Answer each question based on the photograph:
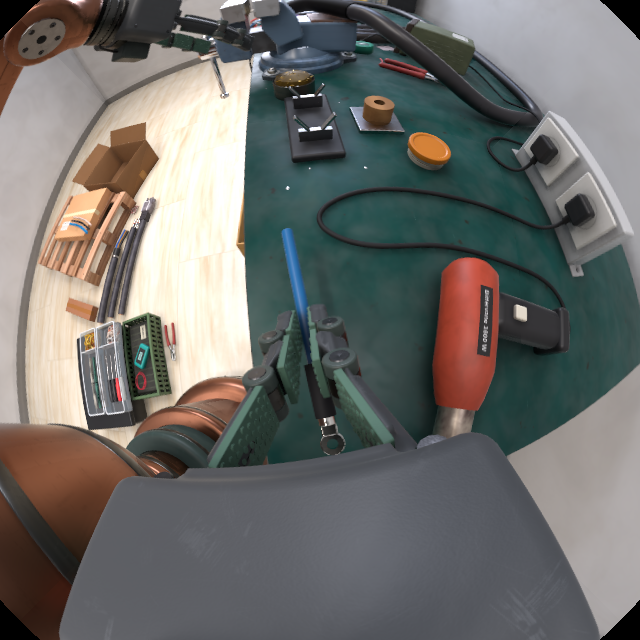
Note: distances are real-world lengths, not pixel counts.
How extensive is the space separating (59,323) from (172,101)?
6.779 feet

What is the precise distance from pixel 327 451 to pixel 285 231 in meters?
0.177

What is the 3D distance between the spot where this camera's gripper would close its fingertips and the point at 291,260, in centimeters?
6.4

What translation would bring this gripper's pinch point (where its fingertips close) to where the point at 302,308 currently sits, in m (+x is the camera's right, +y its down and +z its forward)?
(-0.003, -0.018, 0.019)

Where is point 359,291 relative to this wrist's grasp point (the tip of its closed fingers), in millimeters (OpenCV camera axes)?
(49, -38, 80)

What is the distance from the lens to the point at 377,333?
9.49 inches

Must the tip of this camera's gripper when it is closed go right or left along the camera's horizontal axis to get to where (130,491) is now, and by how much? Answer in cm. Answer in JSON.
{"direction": "left", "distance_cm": 3.5}

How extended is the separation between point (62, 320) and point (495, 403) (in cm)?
201.3

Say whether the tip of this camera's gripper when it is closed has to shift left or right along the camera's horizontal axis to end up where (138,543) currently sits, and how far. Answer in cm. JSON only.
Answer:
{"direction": "left", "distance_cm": 2.5}

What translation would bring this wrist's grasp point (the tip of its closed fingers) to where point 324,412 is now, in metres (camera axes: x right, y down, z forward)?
(0.013, 0.054, 0.000)

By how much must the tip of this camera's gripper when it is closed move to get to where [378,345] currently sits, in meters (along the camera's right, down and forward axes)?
(0.066, 0.014, 0.069)

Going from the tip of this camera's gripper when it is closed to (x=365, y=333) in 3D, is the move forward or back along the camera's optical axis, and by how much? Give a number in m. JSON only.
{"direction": "forward", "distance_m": 0.071}

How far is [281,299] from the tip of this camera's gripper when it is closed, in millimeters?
89

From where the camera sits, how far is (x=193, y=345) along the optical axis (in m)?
1.013

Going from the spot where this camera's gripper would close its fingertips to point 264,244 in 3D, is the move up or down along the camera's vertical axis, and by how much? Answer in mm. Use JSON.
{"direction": "up", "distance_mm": 90}

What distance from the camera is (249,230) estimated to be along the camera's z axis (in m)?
0.265

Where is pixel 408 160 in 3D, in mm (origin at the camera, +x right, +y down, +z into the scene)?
(120, -216, 286)

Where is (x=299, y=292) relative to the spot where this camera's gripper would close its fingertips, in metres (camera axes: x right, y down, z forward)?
(-0.005, -0.030, 0.021)

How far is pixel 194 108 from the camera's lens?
1.375 metres

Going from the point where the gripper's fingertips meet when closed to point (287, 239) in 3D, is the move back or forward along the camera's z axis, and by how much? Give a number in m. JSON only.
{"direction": "forward", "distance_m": 0.031}
